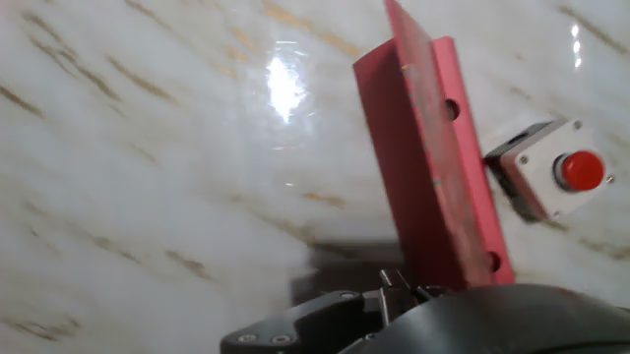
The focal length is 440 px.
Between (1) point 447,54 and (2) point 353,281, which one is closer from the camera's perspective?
(1) point 447,54

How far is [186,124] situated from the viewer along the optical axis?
439mm

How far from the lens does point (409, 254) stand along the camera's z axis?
0.453 meters

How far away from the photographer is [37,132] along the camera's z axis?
0.431 m

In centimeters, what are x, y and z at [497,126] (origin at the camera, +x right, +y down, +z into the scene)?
(17.9, -5.3, 45.4)

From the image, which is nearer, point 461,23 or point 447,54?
point 447,54

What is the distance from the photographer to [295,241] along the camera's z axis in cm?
45.2

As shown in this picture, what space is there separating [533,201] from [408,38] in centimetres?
21.5

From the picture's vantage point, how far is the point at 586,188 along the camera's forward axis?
0.370 meters

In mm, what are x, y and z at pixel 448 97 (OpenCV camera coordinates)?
(120, -77, 422)

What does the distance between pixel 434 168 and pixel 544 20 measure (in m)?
0.295

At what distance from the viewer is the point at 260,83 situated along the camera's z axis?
1.447ft

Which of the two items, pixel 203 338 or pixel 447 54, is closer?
pixel 447 54

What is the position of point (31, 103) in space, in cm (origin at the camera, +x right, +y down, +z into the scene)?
(-27.9, -7.2, 42.9)

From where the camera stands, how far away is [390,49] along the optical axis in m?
0.376

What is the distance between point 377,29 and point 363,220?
0.633ft

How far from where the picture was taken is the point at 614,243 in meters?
0.471

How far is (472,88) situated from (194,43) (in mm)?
279

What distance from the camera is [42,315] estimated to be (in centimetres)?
44.1

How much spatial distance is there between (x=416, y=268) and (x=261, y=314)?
16.4cm

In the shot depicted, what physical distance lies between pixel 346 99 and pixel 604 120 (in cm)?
26.8
